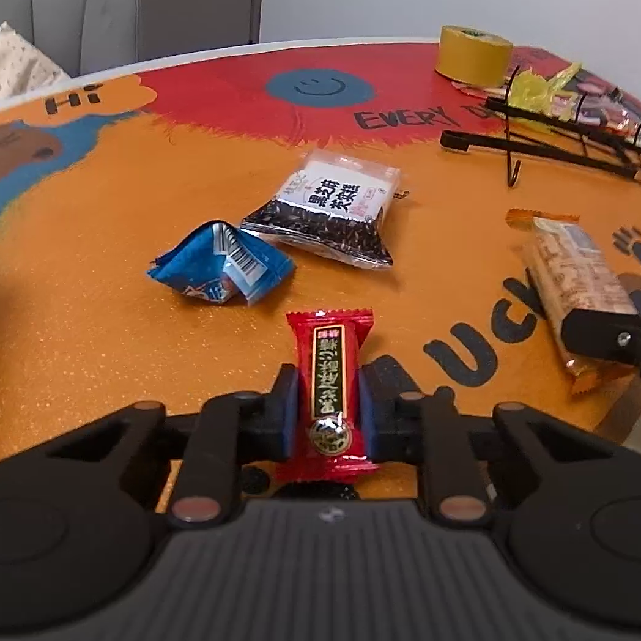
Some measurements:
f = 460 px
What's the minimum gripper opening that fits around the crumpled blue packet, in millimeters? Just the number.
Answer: 44
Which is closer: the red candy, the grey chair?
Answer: red candy
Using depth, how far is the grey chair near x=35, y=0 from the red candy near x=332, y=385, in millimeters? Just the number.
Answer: 984
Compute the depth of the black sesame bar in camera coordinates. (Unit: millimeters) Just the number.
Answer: 206
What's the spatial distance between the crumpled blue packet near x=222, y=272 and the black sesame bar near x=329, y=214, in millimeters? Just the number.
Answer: 55
